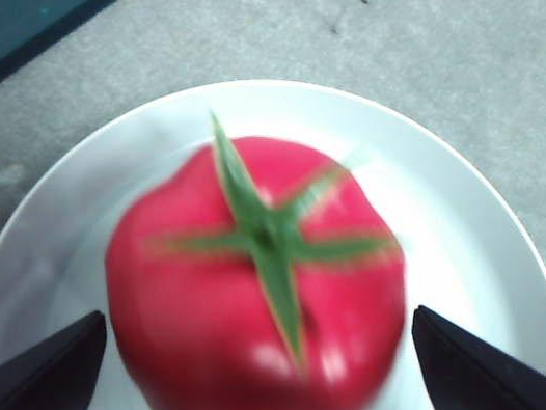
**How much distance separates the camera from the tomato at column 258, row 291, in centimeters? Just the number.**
10.0

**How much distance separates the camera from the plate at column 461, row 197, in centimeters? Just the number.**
18.0

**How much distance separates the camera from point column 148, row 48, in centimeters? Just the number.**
20.1

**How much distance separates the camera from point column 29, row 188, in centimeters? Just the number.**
17.2

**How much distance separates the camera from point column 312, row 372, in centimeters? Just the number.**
9.6

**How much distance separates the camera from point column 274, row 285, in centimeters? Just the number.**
9.9

